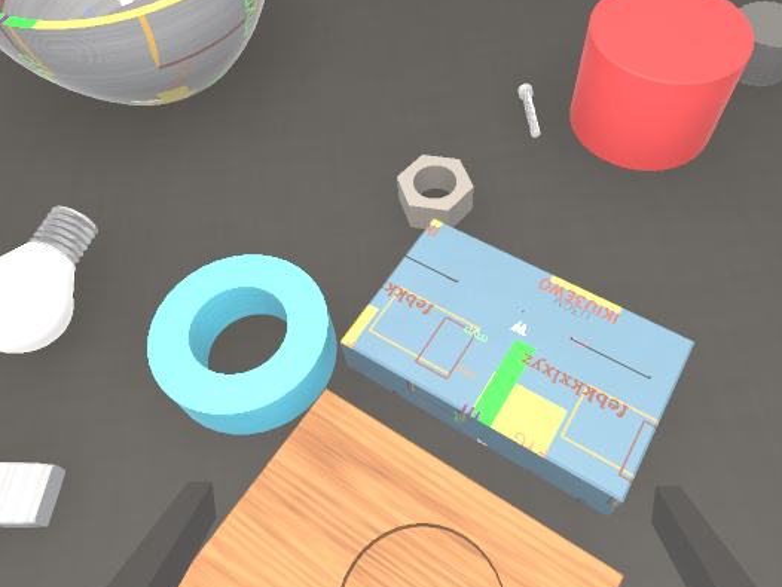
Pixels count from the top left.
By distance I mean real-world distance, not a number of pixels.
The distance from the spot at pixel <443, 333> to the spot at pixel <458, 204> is 6.0 cm.
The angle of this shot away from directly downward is 31°.
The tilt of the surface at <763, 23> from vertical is 90°.
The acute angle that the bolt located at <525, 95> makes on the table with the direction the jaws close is 84°.
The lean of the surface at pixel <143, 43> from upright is 8°.
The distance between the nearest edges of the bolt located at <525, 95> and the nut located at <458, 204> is 3.9 cm.
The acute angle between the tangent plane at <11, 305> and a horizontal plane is 41°.
